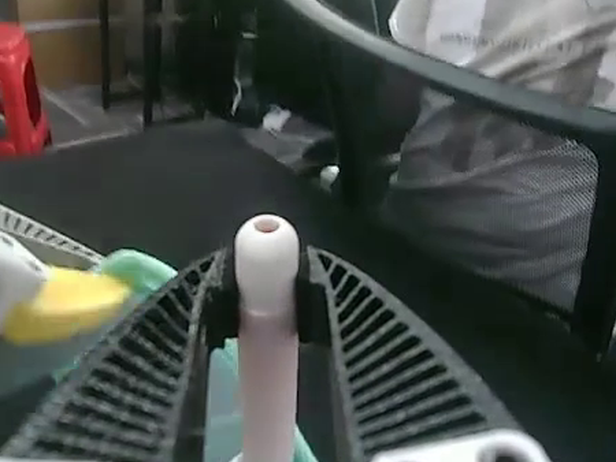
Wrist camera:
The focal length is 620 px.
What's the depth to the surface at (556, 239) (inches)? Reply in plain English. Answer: The camera is separated from the surface at (556, 239) by 24.9 in.
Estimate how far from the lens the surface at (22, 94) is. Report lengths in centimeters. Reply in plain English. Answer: The range from the camera to the surface at (22, 94) is 162.0 cm.
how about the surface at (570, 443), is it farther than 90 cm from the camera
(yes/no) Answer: no
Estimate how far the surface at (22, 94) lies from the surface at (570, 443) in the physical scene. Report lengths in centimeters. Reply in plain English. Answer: The direct distance between the surface at (570, 443) and the surface at (22, 94) works out to 159.5 cm.
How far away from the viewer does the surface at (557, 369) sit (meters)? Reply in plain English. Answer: The surface at (557, 369) sits 0.465 m from the camera.
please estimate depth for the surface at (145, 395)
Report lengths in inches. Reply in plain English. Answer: The surface at (145, 395) appears at a camera distance of 3.7 in.
